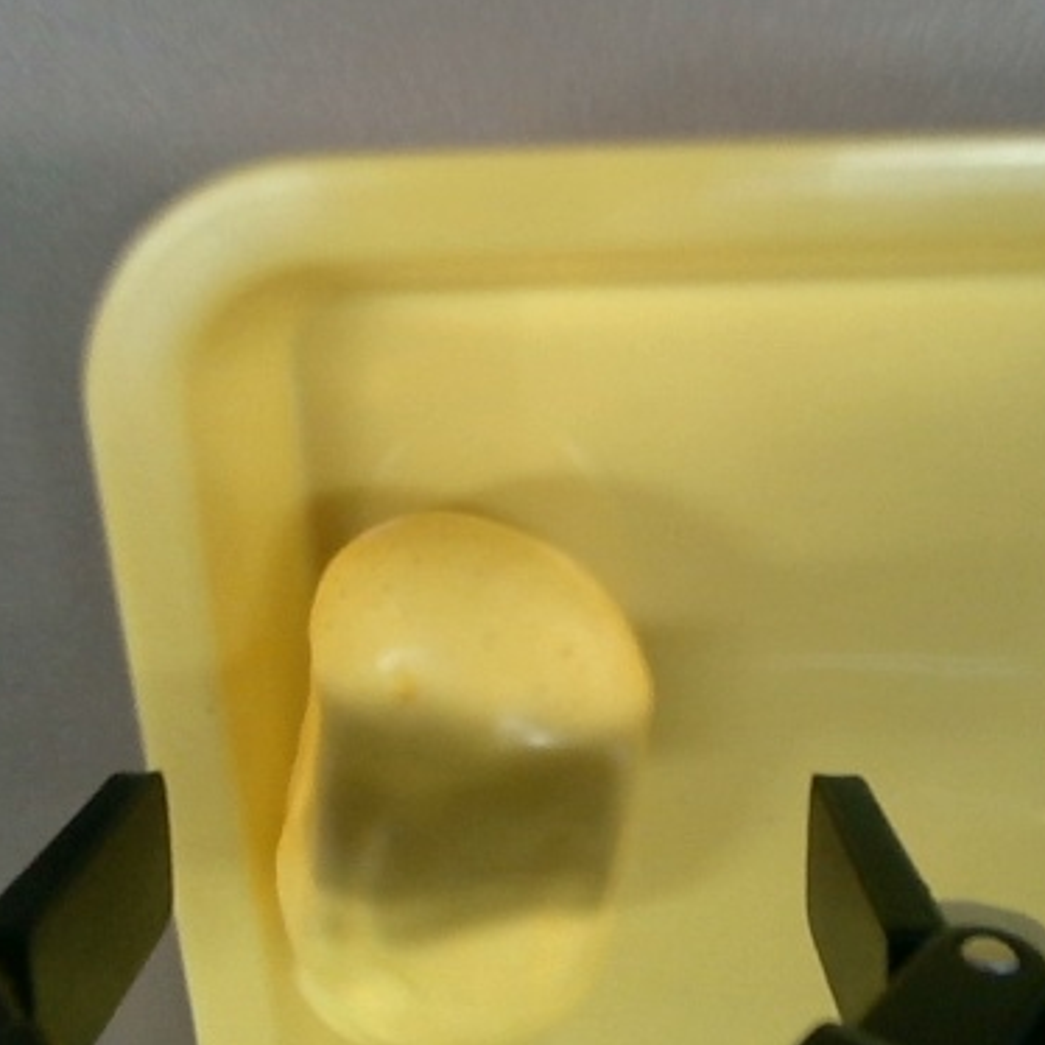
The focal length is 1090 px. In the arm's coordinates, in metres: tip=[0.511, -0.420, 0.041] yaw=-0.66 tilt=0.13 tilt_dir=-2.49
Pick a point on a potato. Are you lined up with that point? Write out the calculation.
Potato: at (465, 817)
Where the gripper would land: (500, 787)
Offset right in the picture ≈ -0.006 m
Offset up in the picture ≈ -0.006 m
Picture right, in the arm's axes = (cos(yaw), sin(yaw)) = (cos(-0.66), sin(-0.66)) = (0.790, -0.613)
Picture up, in the arm's axes = (-sin(yaw), cos(yaw)) = (0.613, 0.790)
Move = offset right * picture right + offset up * picture up = -0.006 * (0.790, -0.613) + (-0.006) * (0.613, 0.790) = (-0.008, -0.001) m
New position = tip + move = (0.511, -0.420) + (-0.008, -0.001) = (0.503, -0.421) m
Length of the move = sqrt((-0.008)^2 + (-0.001)^2) = 0.008 m
Lined up (within 0.02 m)? 0.008 < 0.02, so yes
